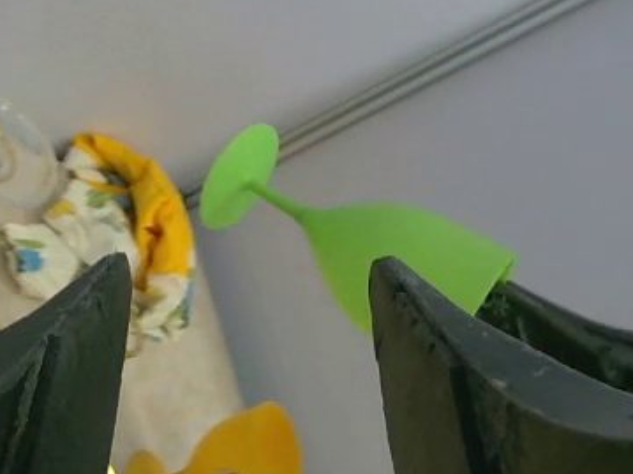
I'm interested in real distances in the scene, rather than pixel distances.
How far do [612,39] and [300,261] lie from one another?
511mm

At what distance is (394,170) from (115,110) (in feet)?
1.312

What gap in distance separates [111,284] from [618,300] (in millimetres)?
838

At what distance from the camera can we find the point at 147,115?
2.772 ft

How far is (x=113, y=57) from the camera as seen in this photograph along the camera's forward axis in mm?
708

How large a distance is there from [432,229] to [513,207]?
57.3cm

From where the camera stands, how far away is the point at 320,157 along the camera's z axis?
1034 mm

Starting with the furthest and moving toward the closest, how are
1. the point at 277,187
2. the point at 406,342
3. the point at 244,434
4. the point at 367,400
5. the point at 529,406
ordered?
the point at 277,187 → the point at 367,400 → the point at 244,434 → the point at 406,342 → the point at 529,406

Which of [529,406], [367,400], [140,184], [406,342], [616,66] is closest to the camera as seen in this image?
[529,406]

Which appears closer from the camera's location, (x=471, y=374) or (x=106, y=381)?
(x=471, y=374)

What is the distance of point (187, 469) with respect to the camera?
698mm

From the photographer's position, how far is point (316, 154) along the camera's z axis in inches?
40.84

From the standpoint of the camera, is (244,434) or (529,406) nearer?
(529,406)

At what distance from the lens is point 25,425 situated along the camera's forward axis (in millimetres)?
81

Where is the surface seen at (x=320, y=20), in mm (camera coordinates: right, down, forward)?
(4, -251, 784)

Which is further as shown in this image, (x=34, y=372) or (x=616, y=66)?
(x=616, y=66)

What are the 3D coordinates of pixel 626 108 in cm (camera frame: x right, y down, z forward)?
(38.3, -16.1, 88.2)

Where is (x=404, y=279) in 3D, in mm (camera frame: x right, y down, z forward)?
(16, 8, 129)

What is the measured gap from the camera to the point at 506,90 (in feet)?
3.079

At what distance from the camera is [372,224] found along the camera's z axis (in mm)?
383

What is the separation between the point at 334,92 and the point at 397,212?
61.5 cm

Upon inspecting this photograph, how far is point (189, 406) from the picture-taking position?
860 mm

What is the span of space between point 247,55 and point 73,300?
725 millimetres
